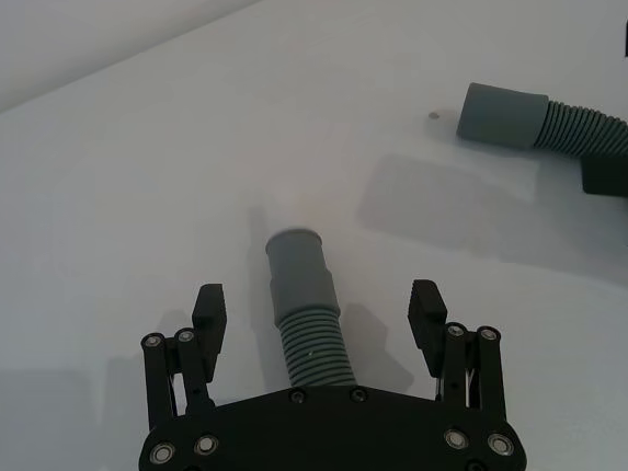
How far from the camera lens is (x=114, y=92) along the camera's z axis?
0.858ft

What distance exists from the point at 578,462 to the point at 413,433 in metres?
0.117

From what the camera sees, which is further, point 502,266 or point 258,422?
point 502,266

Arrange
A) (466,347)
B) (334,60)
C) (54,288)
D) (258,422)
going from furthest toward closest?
(334,60), (54,288), (466,347), (258,422)

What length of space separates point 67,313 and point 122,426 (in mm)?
56

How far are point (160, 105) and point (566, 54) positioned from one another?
0.281m

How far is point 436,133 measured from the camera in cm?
25.9

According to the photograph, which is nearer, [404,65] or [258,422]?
[258,422]

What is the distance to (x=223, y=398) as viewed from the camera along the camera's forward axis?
0.170 metres

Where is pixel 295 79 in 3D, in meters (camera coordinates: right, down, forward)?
(-0.012, -0.100, 0.279)

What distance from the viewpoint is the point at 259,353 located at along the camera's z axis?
181 mm

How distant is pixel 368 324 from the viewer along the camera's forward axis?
0.188 m

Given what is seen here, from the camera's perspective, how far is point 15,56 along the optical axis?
0.867 feet

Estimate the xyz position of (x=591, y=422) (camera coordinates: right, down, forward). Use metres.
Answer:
(0.114, 0.077, 0.176)

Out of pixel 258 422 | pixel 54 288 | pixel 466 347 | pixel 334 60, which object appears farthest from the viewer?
pixel 334 60

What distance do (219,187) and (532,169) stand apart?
0.175m

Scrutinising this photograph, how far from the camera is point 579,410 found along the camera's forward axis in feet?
0.586

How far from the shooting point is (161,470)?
0.284ft

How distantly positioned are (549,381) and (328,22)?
27.0 cm

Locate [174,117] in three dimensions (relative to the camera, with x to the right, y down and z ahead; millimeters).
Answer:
(-82, -70, 255)

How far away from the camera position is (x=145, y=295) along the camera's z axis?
0.628 feet

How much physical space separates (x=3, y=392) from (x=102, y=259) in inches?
2.60

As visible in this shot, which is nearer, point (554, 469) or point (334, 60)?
point (554, 469)
